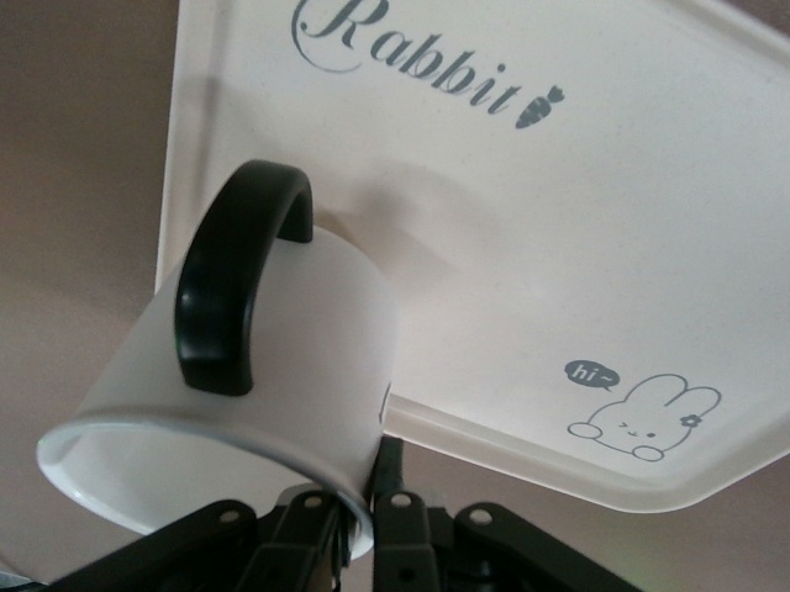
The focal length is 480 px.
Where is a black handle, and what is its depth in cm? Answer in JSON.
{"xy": [264, 202], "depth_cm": 10.5}
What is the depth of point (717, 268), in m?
0.183
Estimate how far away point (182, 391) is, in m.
0.106
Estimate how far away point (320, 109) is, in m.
0.162
